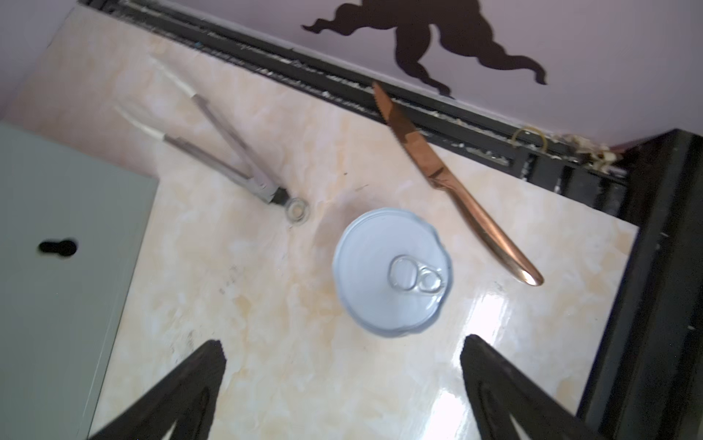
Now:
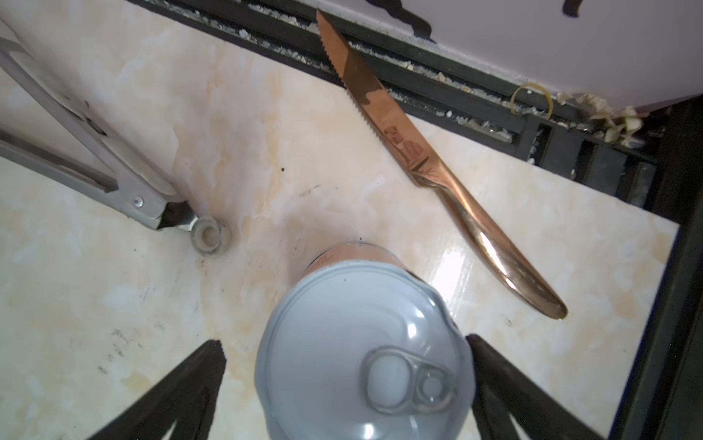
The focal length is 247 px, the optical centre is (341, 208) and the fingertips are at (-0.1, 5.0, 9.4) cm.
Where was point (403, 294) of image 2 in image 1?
[416, 229]
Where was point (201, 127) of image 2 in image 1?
[298, 147]
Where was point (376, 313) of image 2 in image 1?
[399, 238]
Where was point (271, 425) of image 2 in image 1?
[341, 299]
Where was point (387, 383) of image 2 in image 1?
[404, 276]
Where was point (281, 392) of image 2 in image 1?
[345, 280]
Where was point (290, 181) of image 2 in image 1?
[350, 181]
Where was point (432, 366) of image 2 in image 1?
[430, 269]
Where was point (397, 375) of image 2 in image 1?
[410, 272]
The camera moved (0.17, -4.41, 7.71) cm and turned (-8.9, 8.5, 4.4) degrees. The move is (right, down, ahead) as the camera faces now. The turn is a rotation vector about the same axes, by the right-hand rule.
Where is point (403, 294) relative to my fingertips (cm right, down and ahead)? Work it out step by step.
Match in image 1: (416, 229)
Lens distortion: small
Without the rotation = (416, 229) rotated by (8.9, -8.5, -4.4) degrees = (377, 186)
Disparity in y = 186 − 294 = -108 px
Pixels from centre = 186 − 208 = -22 px
Depth = (focal length × move down − pixels from centre × move ahead) ÷ disparity = (247 × (-4.41) − (-22) × 7.71) ÷ (-108) = (-1089.27 − (-169.62)) ÷ (-108) = -919.65 ÷ (-108) = 8.5 cm
Right of the camera ≈ 2.2 cm
Down from the camera ≈ 2.8 cm
Offset = (right, down, depth) − fingertips = (2.2, 2.8, 8.5) − (-0.1, 5.0, 9.4) = (2.3, -2.2, -0.9) cm
Between the fingers? no
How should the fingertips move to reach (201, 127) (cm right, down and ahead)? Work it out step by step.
Match in image 1: (298, 147)
Lens distortion: small
Without the rotation = (298, 147) rotated by (8.9, -8.5, -4.4) degrees = (249, 106)
Disparity in x = 249 − 201 = 48 px
Pixels from centre = 249 − 341 = -92 px
Depth = (focal length × move right − pixels from centre × move ahead) ÷ disparity = (247 × 0.17 − (-92) × 7.71) ÷ 48 = (41.99 − (-709.32)) ÷ 48 = 751.31 ÷ 48 = 15.7 cm
Right of the camera ≈ -8.9 cm
Down from the camera ≈ -4.8 cm
Offset = (right, down, depth) − fingertips = (-8.9, -4.8, 15.7) − (-0.1, 5.0, 9.4) = (-8.8, -9.8, 6.3) cm
Between the fingers? no
